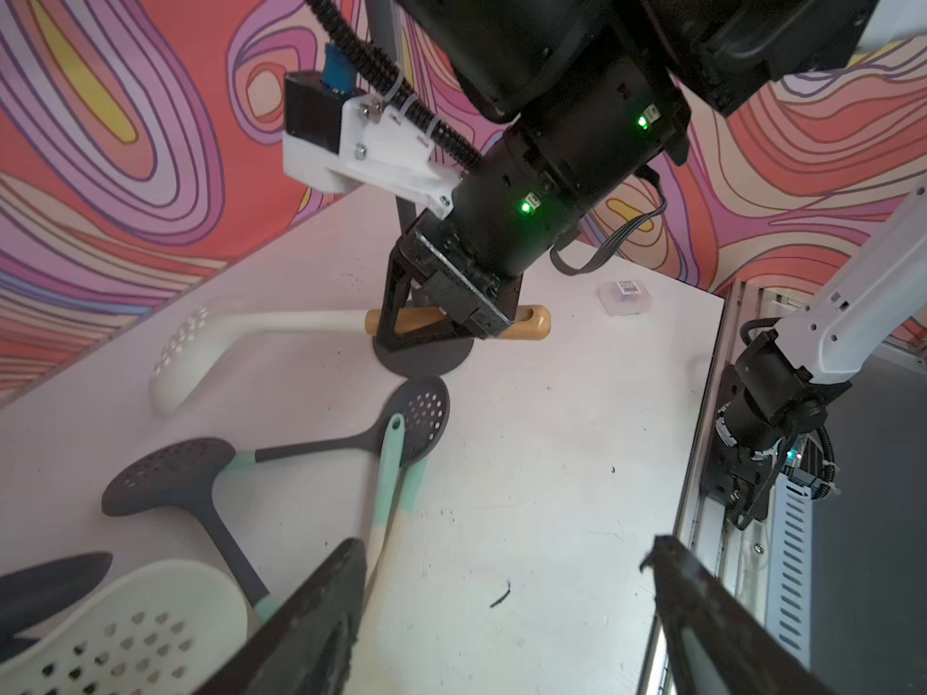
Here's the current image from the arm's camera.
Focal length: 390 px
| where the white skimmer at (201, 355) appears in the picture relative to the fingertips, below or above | above |
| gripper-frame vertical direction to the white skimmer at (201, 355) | down |
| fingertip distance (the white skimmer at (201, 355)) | 30.7 centimeters |
